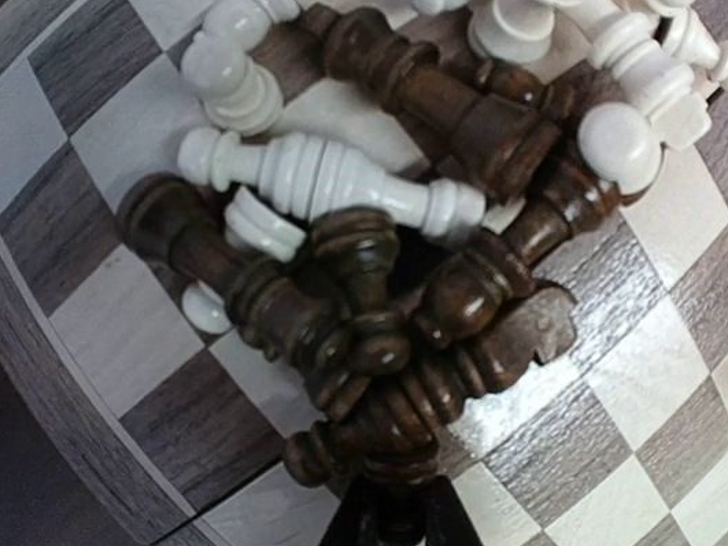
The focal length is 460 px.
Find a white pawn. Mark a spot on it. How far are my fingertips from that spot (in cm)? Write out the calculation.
Where the fingertips would meet: pixel (403, 496), depth ≈ 9.3 cm
White pawn: pixel (310, 177), depth ≈ 7.9 cm
Ahead = object depth − fingertip depth = 7.9 − 9.3 = -1.4 cm
Right of the fingertips ≈ -1.6 cm
Down from the fingertips ≈ -6.7 cm
Straight-line distance = √(ahead² + right² + down²) = √((-1.4)² + (-1.6)² + (-6.7)²) = 7.0 cm
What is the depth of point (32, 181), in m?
0.086
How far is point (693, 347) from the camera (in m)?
0.103
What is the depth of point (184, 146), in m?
0.079
